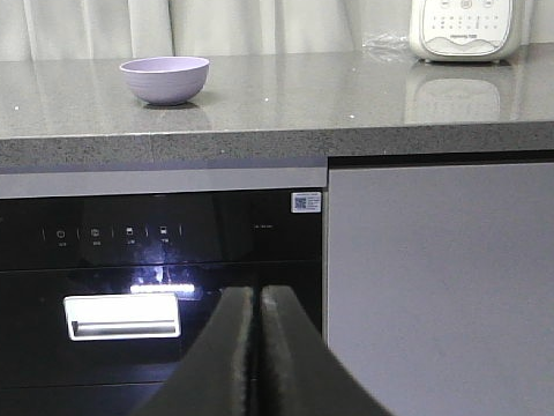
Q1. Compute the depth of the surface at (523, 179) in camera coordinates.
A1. 0.768 metres

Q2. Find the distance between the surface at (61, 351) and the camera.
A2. 0.869 metres

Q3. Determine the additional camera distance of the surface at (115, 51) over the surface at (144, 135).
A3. 0.591 metres

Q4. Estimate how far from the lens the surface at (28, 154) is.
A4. 0.725 metres

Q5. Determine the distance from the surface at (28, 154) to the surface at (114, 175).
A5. 0.109 metres

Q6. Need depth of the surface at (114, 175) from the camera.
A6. 0.753 metres

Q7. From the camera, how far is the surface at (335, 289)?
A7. 0.835 metres

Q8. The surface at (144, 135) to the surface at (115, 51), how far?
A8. 0.681 metres

